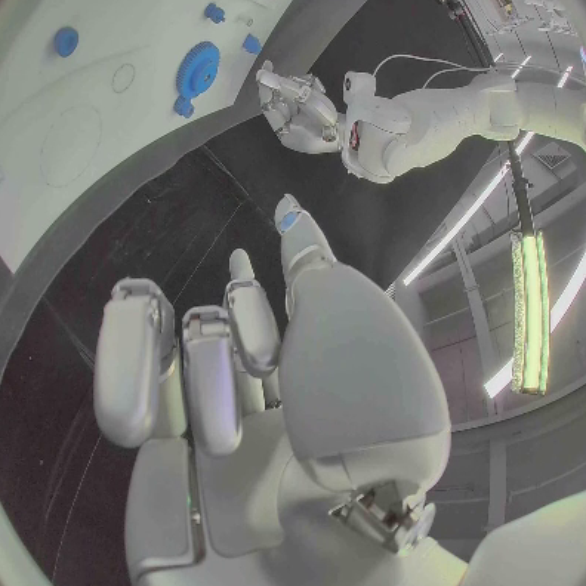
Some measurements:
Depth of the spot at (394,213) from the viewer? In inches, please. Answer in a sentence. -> Seen from the camera, the spot at (394,213) lies at a depth of 42.4 in.
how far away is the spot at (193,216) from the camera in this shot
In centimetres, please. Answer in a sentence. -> Looking through the camera, the spot at (193,216) is about 71.0 cm away.
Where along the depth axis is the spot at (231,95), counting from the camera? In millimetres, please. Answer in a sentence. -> The camera is separated from the spot at (231,95) by 288 mm.
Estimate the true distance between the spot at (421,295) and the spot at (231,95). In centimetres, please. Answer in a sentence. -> The segment joining the spot at (421,295) and the spot at (231,95) has a length of 317.0 cm.
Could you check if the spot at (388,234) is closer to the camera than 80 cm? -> No
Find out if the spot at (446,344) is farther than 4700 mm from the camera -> No
